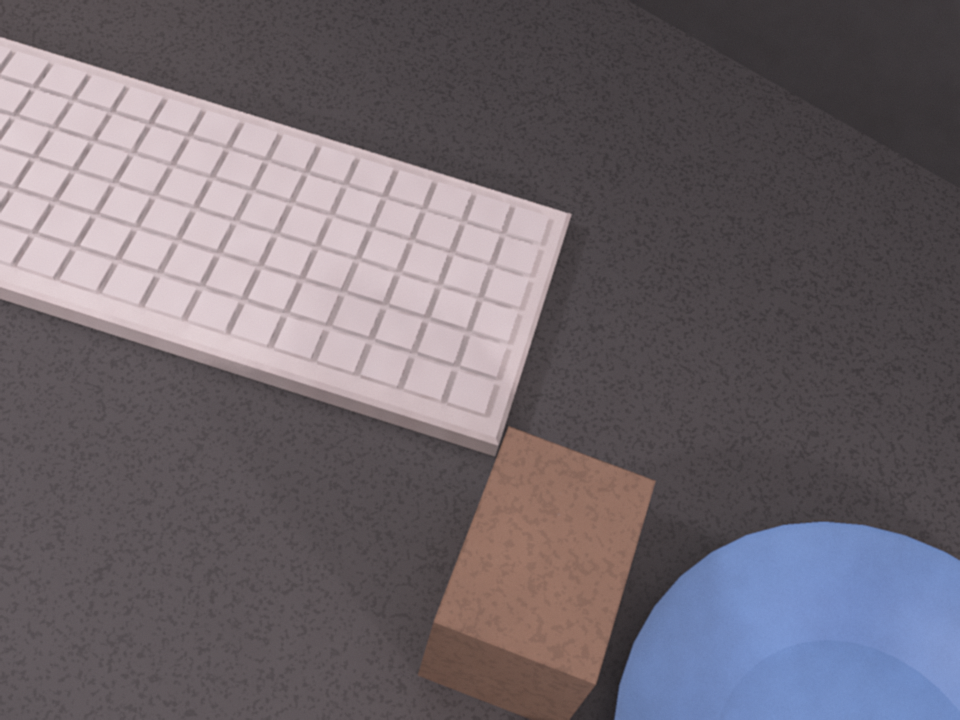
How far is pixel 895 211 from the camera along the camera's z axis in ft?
1.965

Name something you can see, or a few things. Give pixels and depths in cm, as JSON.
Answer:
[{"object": "keyboard", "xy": [267, 248], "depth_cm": 51.9}]

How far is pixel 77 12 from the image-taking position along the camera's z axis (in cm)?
59.6

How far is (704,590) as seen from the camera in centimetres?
45.4

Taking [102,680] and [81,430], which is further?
[81,430]

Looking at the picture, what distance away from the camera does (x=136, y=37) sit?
0.592 meters

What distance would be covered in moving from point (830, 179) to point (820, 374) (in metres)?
0.121

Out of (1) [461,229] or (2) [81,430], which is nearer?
(2) [81,430]

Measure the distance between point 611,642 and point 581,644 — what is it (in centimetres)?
7.1

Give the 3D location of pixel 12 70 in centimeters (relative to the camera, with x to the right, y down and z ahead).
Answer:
(-21.8, -13.5, 54.8)

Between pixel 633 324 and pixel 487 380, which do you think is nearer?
pixel 487 380

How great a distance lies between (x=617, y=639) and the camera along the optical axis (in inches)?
18.14

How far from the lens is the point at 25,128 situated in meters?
0.532

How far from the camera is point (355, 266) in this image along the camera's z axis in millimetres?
520

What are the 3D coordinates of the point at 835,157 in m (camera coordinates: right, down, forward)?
(0.186, -0.106, 0.613)

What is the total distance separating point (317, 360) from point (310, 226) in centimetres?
7.0

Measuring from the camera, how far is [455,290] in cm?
52.0

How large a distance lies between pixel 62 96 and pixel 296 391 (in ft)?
0.613
